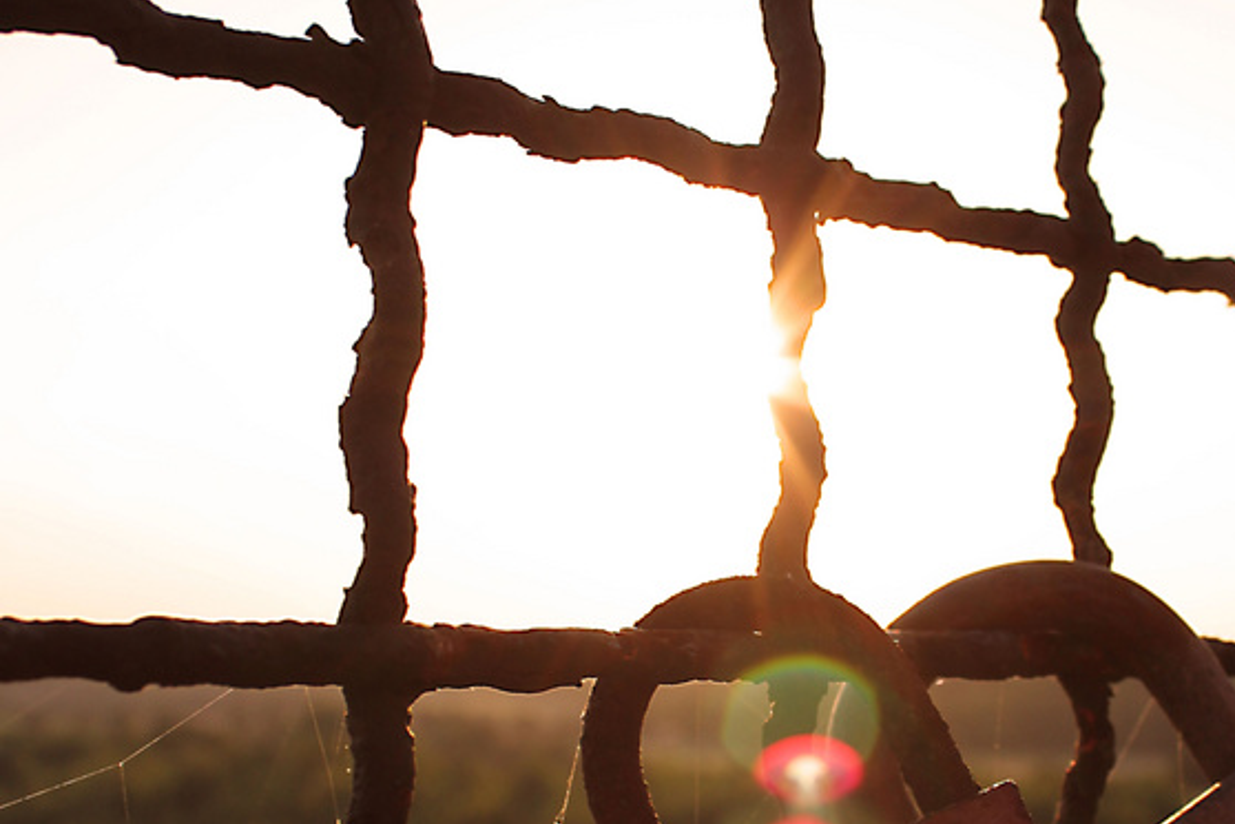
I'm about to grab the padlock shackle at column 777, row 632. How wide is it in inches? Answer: 1 inch.
